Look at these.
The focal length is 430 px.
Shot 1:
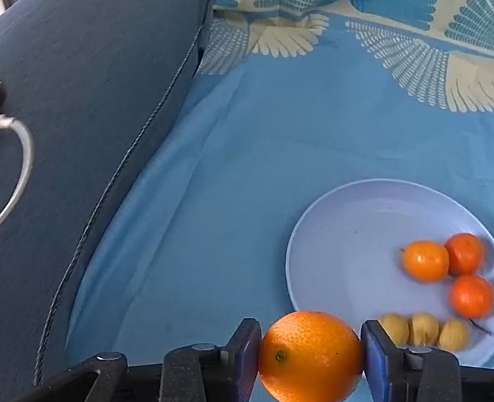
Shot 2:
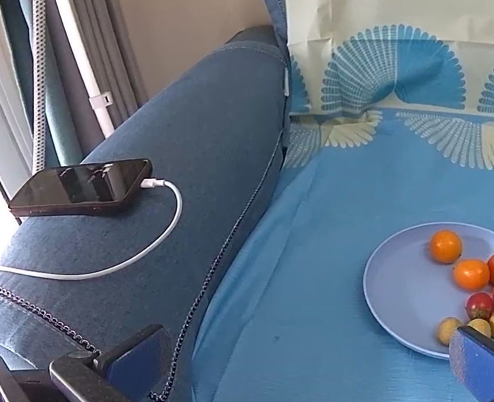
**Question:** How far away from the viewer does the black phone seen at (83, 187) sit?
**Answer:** 41.0 centimeters

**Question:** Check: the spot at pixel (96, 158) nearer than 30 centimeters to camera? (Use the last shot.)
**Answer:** no

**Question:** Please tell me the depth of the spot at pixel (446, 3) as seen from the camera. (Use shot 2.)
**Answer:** 61.0 centimeters

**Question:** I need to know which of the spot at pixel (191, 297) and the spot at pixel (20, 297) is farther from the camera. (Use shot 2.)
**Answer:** the spot at pixel (191, 297)

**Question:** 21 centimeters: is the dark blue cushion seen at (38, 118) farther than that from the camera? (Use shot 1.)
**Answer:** yes

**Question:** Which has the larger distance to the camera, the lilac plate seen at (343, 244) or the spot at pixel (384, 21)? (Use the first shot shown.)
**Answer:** the spot at pixel (384, 21)

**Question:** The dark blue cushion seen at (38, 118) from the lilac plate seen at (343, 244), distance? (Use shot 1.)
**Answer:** 26.7 centimeters

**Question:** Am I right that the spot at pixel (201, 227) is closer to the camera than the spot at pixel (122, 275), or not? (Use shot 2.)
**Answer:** no

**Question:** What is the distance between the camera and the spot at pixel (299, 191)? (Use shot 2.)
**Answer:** 59.7 centimeters

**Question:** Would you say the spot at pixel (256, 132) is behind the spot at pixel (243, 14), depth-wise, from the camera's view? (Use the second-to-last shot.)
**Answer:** no

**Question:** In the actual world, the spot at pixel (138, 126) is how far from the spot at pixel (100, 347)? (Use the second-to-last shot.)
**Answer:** 21.0 centimeters

